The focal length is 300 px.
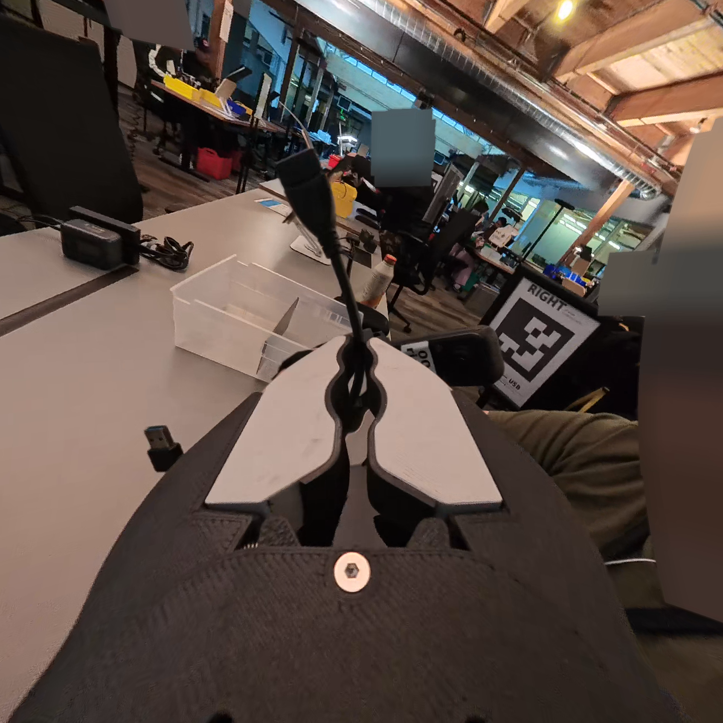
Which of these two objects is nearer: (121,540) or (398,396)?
(121,540)

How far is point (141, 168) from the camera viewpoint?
307.9cm

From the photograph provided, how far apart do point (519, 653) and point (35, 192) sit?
1018mm

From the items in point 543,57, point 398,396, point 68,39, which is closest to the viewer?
point 398,396

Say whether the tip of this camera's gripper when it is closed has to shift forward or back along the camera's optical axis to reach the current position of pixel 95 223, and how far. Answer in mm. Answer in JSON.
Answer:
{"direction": "forward", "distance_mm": 402}

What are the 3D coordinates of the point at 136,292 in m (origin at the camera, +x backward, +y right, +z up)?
(-0.541, -0.401, 0.124)

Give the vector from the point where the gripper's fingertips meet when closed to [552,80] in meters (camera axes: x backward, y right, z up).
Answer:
(-4.166, 2.716, 3.980)

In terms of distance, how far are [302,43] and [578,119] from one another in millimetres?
4534

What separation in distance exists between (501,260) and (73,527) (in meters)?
5.154

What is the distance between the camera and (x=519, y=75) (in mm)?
4493

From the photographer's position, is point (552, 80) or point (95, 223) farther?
point (552, 80)

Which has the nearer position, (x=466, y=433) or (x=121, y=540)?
(x=121, y=540)

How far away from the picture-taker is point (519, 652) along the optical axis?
4.2 cm

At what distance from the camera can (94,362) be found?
39.7 cm

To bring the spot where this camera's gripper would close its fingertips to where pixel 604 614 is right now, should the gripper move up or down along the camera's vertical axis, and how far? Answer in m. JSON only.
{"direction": "down", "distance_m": 0.050}

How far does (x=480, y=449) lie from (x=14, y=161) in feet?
3.267

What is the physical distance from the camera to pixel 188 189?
3.195 meters

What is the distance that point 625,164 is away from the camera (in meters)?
4.914

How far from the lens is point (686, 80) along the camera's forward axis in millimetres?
3833

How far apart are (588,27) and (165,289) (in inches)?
239.88

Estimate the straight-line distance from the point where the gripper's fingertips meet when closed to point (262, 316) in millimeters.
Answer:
555

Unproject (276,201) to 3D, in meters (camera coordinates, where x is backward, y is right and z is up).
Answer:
(-1.640, -0.459, 0.866)

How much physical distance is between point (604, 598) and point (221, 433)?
0.086m

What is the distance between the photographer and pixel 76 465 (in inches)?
11.82

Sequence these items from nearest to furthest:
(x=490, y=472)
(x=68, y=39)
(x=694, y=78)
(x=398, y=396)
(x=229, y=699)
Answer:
(x=229, y=699) → (x=490, y=472) → (x=398, y=396) → (x=68, y=39) → (x=694, y=78)

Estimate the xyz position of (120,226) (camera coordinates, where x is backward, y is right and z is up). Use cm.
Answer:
(-55.3, -43.9, 24.5)

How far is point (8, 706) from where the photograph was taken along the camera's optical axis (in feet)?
0.615
